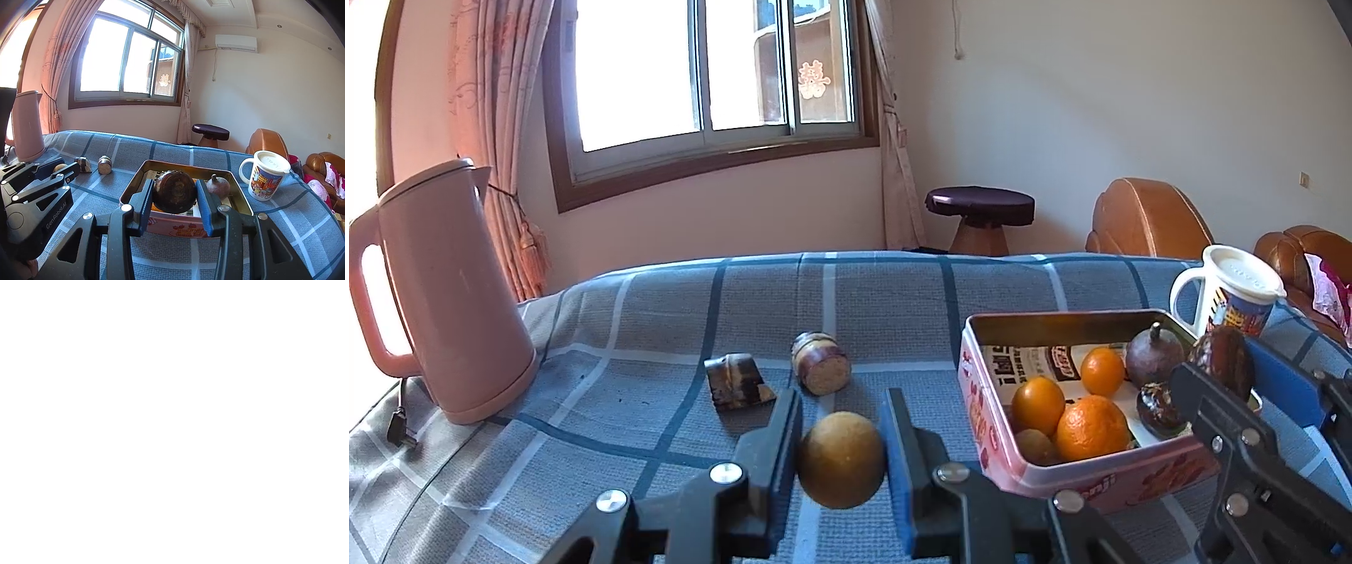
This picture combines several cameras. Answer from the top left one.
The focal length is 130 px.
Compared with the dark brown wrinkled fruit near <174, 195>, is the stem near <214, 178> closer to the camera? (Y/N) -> N
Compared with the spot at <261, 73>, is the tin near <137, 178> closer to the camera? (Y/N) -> Y
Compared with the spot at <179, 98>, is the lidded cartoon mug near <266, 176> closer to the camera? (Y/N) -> Y
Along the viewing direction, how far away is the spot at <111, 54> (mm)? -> 1056 mm
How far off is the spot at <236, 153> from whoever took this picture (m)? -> 0.364 m
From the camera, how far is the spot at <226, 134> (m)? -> 1.850 m
